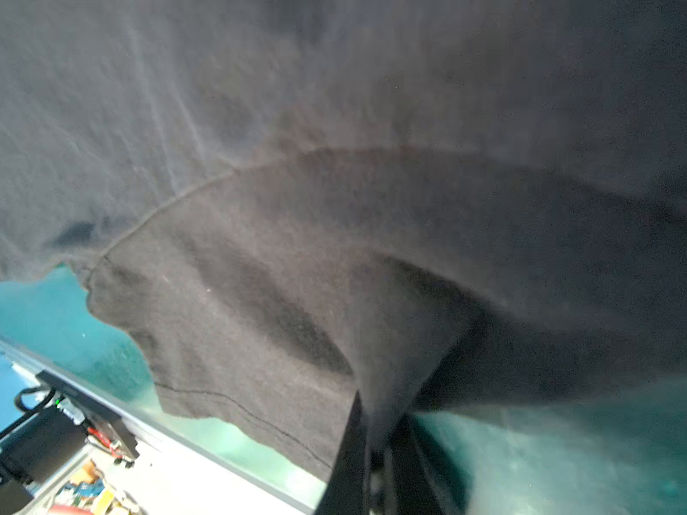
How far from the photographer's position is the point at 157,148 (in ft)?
0.264

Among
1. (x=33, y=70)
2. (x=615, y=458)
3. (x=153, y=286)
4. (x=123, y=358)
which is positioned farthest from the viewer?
(x=123, y=358)

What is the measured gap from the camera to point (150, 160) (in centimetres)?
8.4

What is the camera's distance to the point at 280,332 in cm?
10.2

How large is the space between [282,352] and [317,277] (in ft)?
0.117

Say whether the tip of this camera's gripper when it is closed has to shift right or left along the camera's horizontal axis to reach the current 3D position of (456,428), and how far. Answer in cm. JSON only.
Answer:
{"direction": "right", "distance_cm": 3.0}

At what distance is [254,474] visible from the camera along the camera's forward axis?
0.229 m

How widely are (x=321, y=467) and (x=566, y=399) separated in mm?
116

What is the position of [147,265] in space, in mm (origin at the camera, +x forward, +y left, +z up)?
(116, 74, -3)

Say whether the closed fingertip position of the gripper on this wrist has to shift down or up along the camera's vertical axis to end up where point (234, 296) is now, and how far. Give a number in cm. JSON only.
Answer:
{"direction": "up", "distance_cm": 3.5}

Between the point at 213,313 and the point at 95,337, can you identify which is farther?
the point at 95,337

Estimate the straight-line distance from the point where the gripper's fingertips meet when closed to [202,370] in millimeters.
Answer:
91

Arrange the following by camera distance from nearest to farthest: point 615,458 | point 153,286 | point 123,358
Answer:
point 615,458, point 153,286, point 123,358

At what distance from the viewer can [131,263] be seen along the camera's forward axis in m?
0.120

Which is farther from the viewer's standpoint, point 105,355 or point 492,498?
point 105,355

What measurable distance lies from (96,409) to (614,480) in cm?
42.6

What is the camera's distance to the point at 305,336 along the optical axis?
0.101 metres

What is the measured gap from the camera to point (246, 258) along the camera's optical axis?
90 millimetres

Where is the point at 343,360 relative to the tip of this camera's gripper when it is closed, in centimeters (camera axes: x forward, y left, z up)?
(0.3, 0.5, 1.4)

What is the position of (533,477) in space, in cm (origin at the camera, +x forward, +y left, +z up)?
(8.4, -5.7, -6.1)

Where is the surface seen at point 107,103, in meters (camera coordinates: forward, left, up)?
(0.082, 0.064, 0.040)

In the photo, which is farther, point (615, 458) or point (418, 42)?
point (615, 458)

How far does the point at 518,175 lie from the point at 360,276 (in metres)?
0.044

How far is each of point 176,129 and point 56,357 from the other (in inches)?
15.99

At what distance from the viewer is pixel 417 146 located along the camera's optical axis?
5.3 centimetres

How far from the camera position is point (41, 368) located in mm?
388
